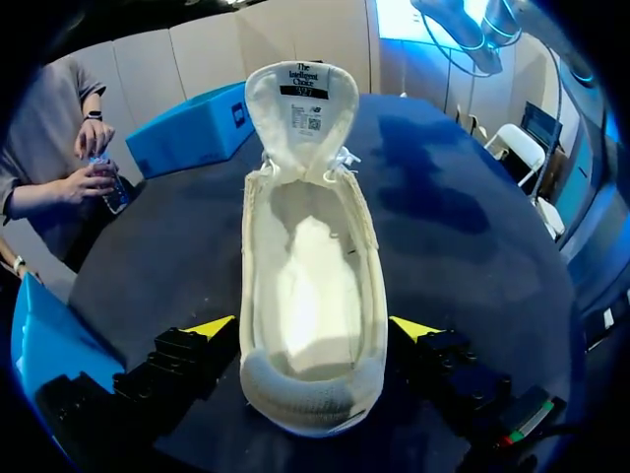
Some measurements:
* **depth to the spot at (344, 127):** 118mm
* **farther one between the spot at (461, 173) and the spot at (323, 100):** the spot at (461, 173)
* **the spot at (202, 172) compared to the spot at (317, 66), nearer:** the spot at (317, 66)
* **viewer distance to the spot at (312, 158):** 145mm
* **camera range to the spot at (472, 247):** 200mm
* **the spot at (461, 173) to the spot at (323, 100) straight line:** 326mm
